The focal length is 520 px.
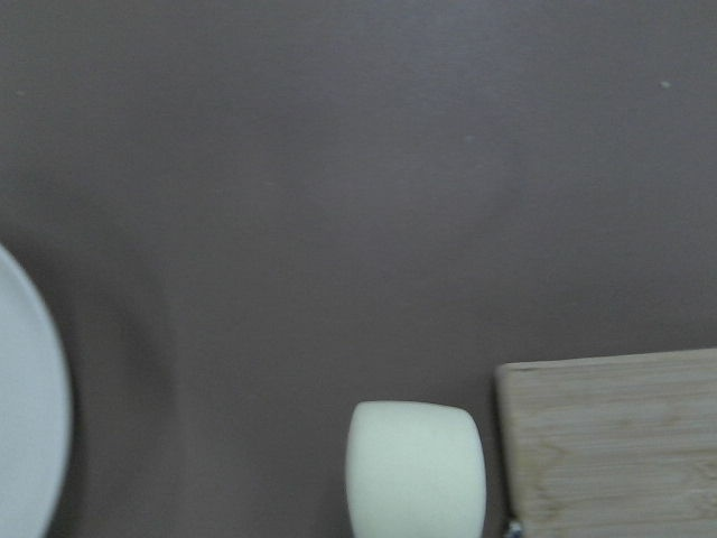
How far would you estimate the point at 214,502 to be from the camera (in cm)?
22.9

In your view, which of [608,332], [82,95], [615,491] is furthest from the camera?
[82,95]

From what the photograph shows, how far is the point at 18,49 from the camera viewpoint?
25.7 cm

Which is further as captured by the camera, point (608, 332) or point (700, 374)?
point (608, 332)

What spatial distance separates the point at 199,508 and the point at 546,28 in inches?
10.75

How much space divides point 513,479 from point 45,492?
7.67 inches

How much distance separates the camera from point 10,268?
0.708ft

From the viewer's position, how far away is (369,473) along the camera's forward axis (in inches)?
5.32

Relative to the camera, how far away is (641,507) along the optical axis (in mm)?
204

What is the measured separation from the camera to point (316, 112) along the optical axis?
0.247 metres

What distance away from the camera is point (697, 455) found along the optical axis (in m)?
0.206

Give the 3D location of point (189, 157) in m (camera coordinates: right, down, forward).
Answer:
(-0.081, -0.052, 0.247)

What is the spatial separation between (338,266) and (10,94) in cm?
18.4

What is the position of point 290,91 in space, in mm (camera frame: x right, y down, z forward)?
(-33, -85, 249)

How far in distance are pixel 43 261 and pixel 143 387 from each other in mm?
77

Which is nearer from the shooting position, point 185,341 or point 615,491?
point 615,491

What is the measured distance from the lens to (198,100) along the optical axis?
25.0 centimetres

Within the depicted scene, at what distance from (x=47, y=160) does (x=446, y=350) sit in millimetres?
210

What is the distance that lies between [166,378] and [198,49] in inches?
6.22

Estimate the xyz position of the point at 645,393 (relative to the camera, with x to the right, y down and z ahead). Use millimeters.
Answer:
(116, 51, 210)

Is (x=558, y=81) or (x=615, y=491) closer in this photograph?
(x=615, y=491)

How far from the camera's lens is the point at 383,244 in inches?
9.43

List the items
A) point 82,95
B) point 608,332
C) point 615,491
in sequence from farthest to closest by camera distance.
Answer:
point 82,95
point 608,332
point 615,491
